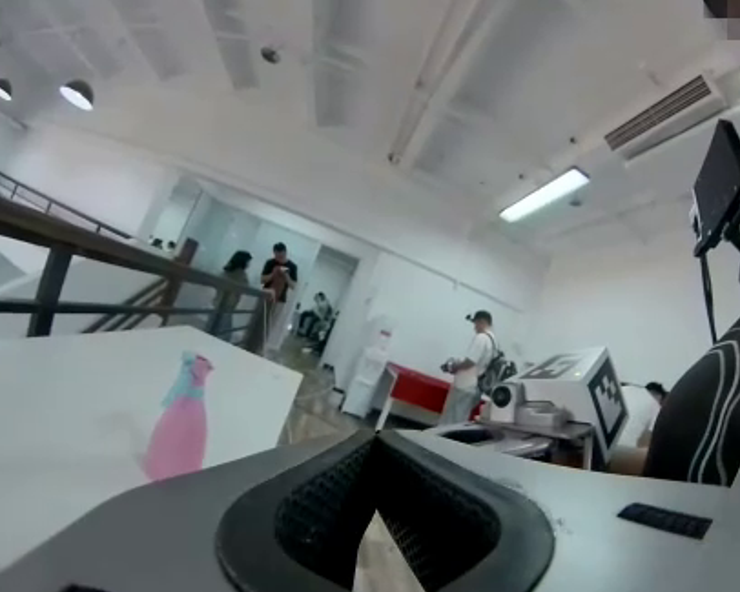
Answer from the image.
From the lens, point (483, 122) is about 10.0 feet away.
Between point (334, 99) and point (421, 102), the more distant from the lens is point (334, 99).
Point (166, 91) and point (359, 57) differ in depth, and the closer of them is point (359, 57).
Between point (166, 91) and point (215, 243), the distance is 11.7 feet.
The camera is separated from point (520, 339) by 15.2 feet.
In camera coordinates, point (215, 243) has a depth of 20.2 feet.
